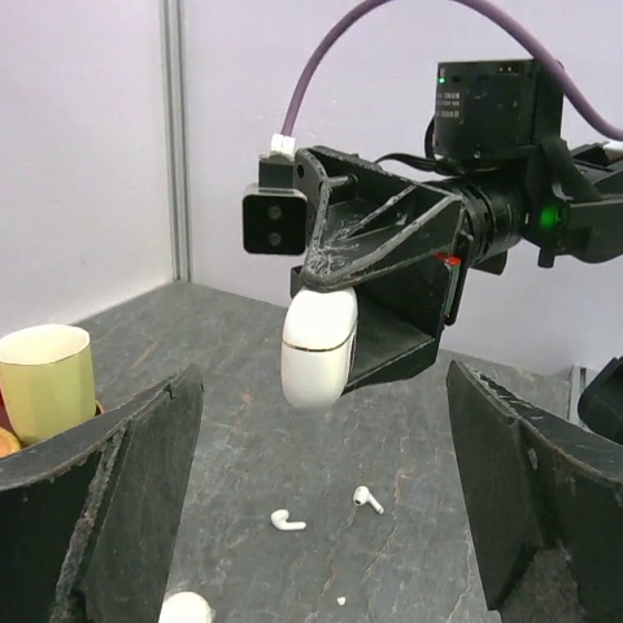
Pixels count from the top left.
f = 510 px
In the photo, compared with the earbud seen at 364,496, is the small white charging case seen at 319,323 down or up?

up

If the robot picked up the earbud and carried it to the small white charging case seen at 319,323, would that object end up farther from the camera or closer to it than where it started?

closer

